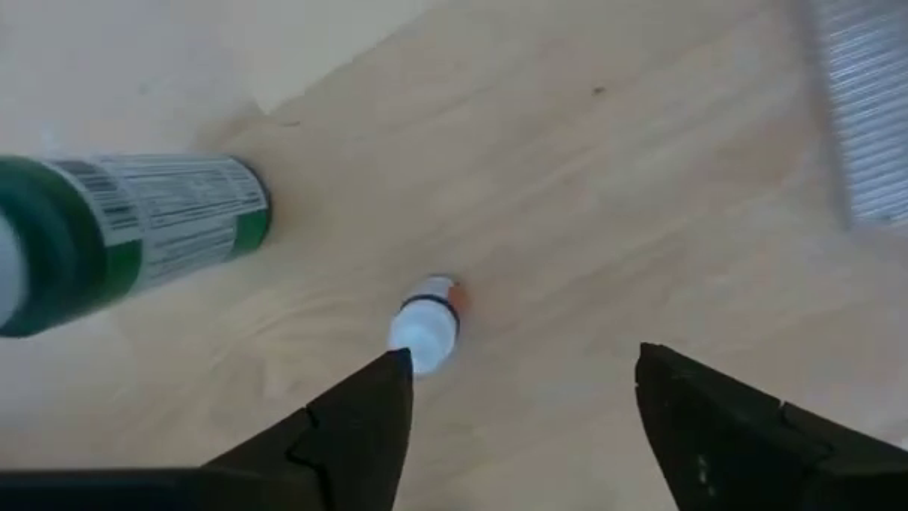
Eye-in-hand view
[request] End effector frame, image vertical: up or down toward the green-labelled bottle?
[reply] up
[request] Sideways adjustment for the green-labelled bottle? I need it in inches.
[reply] 3.4 left
